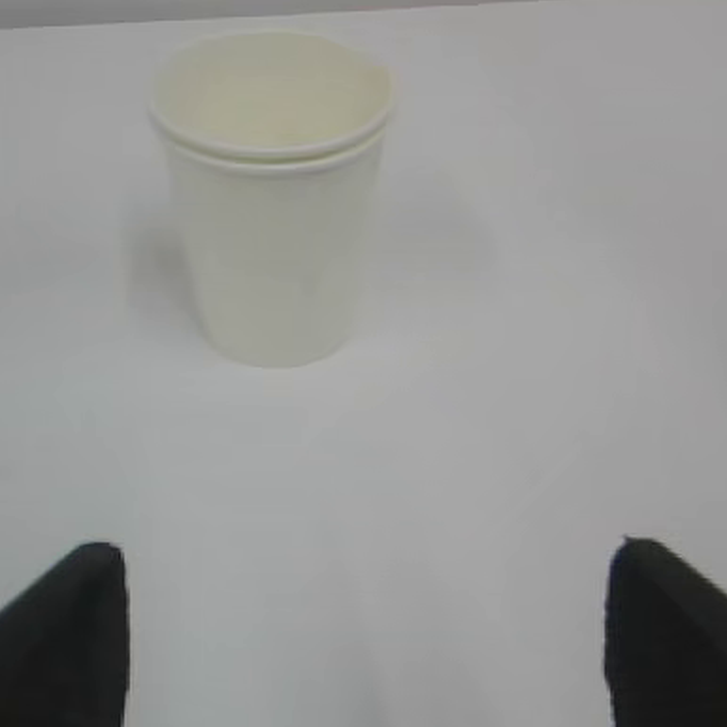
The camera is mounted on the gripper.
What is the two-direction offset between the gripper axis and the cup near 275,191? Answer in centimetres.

left 2.4, then up 3.1

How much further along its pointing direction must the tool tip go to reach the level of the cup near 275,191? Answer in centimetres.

15.1

